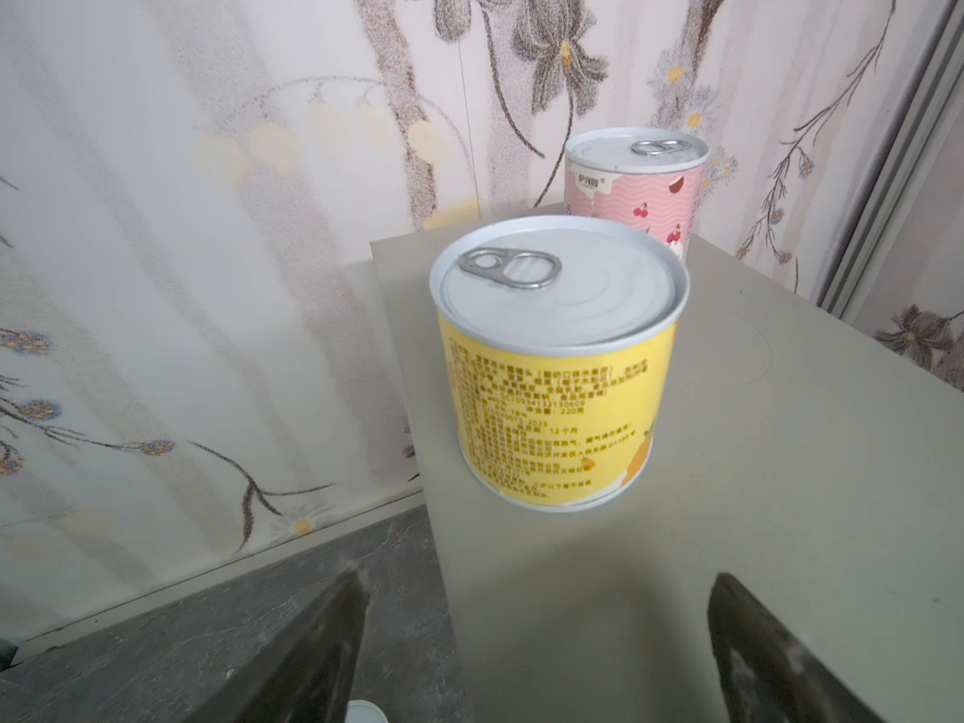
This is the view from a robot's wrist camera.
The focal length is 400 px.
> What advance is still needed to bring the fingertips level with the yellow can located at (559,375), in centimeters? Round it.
3 cm
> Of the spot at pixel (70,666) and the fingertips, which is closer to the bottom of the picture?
the spot at pixel (70,666)
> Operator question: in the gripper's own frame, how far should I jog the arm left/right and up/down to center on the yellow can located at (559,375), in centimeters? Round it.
right: 1 cm, up: 4 cm
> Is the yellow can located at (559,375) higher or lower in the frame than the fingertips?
higher
